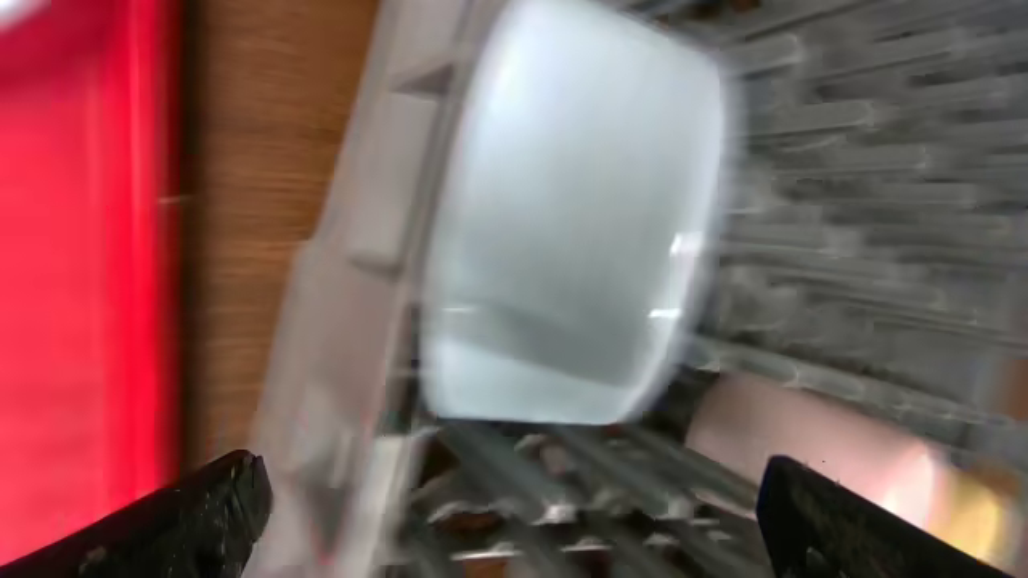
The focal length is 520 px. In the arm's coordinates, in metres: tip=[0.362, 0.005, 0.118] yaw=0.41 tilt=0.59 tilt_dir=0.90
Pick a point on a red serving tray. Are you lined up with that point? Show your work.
Red serving tray: at (87, 206)
Going straight down, the gripper lands at: (438, 415)
Offset right in the image ≈ -0.076 m
Offset up in the image ≈ 0.048 m
Image right, in the arm's axes = (cos(yaw), sin(yaw)) = (cos(0.41), sin(0.41)) = (0.917, 0.399)
Image up, in the arm's axes = (-sin(yaw), cos(yaw)) = (-0.399, 0.917)
Move = offset right × image right + offset up × image up = -0.076 × (0.917, 0.399) + 0.048 × (-0.399, 0.917) = (-0.089, 0.014) m
Goal = tip + move = (0.362, 0.005) + (-0.089, 0.014) = (0.273, 0.019) m
Distance to move = √((-0.089)² + 0.014²) = 0.090 m
Lined up (within 0.02 m)? 0.090 ≥ 0.02, so no
